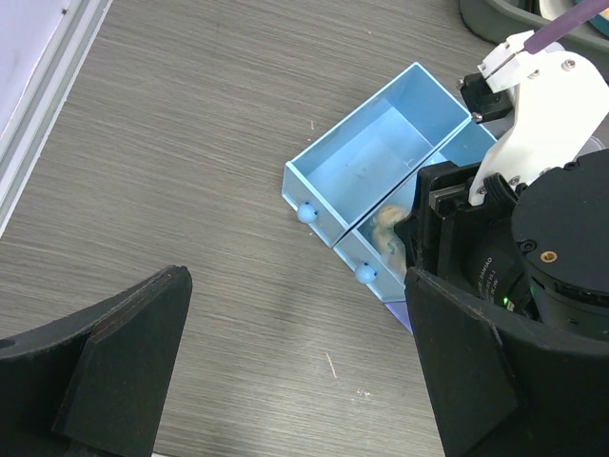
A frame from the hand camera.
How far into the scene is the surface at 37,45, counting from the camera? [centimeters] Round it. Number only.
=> 41
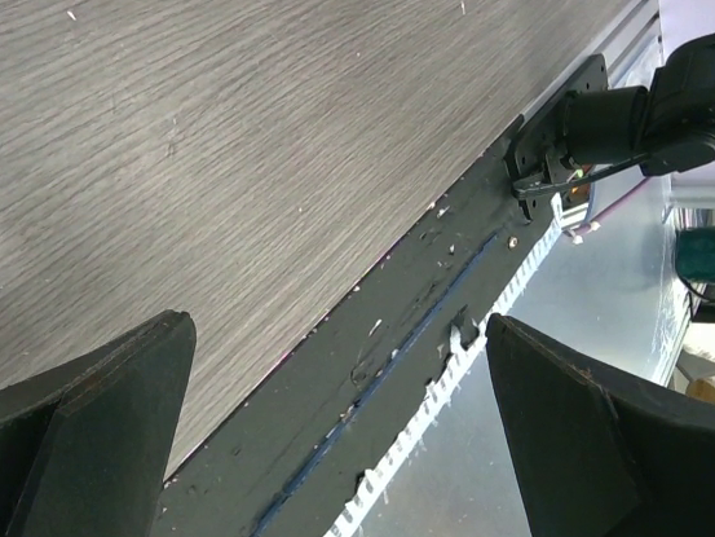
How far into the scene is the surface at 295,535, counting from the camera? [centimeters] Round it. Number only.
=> 28
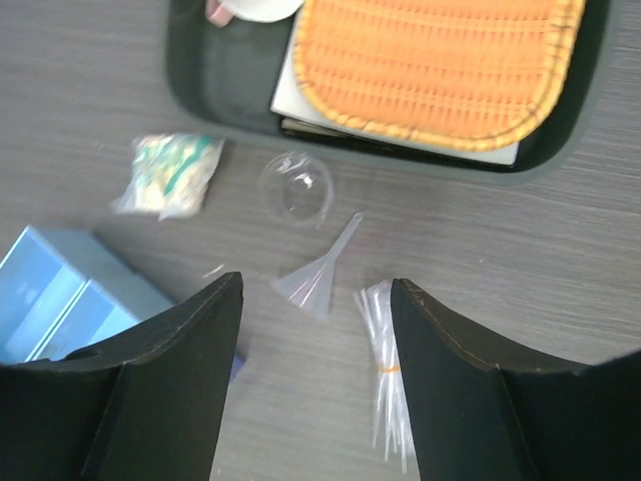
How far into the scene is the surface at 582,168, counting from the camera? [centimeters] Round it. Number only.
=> 35
